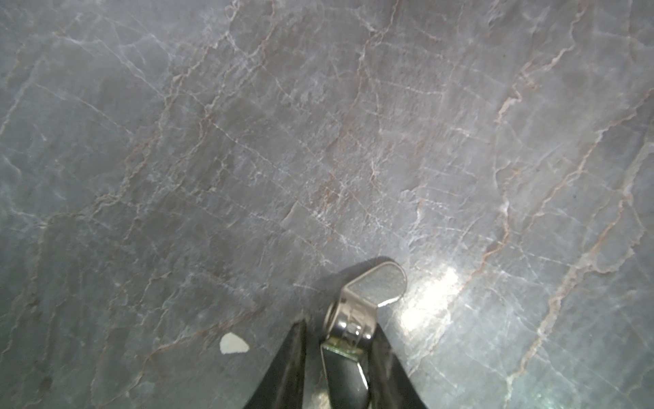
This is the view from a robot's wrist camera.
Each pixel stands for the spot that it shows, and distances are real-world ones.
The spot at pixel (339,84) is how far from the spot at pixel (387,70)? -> 2.3 cm
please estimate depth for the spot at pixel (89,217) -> 10.1 cm
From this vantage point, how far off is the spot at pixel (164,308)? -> 10.0 cm
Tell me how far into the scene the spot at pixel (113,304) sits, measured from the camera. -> 10.0 cm
